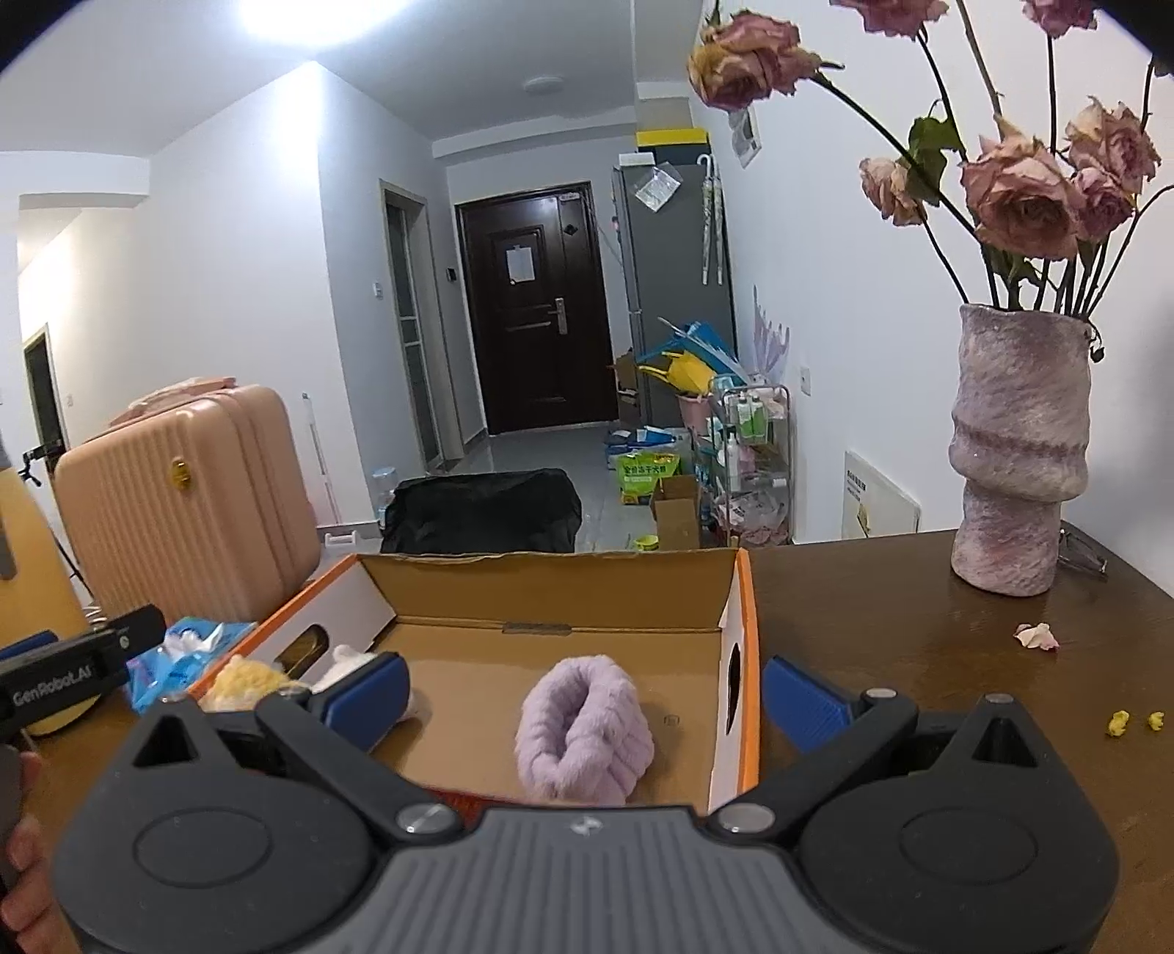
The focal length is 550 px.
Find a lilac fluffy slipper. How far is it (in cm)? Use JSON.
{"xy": [585, 740], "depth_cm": 24.1}
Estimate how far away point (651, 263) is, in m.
2.557
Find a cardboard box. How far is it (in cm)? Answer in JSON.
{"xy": [679, 494], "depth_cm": 217.7}
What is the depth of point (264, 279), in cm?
221.6
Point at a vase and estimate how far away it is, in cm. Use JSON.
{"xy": [1021, 409], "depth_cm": 30.3}
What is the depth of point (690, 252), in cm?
252.0
